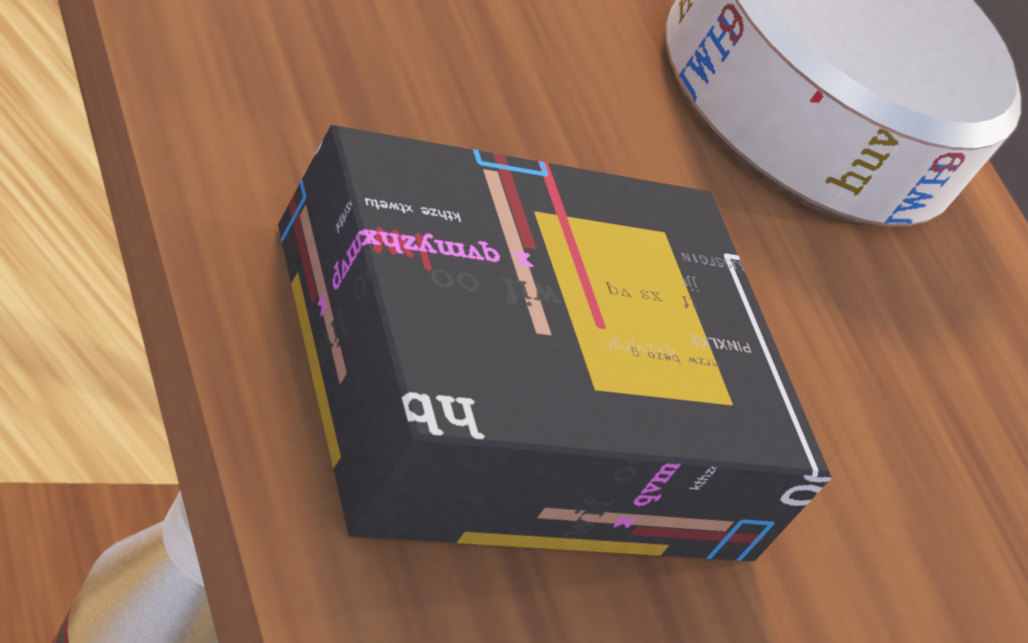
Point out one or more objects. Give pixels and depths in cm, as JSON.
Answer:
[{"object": "can", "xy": [850, 97], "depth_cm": 42.6}]

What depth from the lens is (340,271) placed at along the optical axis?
0.33 meters

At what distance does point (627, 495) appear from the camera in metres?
0.33

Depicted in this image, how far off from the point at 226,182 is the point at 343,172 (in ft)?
0.12

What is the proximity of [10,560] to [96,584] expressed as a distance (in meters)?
0.14

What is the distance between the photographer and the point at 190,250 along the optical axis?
34.7 cm

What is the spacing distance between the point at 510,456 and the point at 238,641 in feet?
0.17

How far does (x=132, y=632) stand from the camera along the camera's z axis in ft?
1.58

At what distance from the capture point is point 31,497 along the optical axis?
2.084 feet

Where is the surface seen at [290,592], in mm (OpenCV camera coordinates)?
(-36, 44, 305)

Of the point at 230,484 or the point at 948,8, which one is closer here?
the point at 230,484

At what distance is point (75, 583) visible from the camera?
0.62m

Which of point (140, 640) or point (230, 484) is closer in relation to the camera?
point (230, 484)

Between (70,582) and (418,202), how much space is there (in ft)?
1.07

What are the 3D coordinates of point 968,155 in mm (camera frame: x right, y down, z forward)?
(106, -39, 441)

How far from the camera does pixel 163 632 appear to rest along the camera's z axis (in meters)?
0.48

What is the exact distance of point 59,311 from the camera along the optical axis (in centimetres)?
71.6

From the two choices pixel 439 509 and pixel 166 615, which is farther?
pixel 166 615
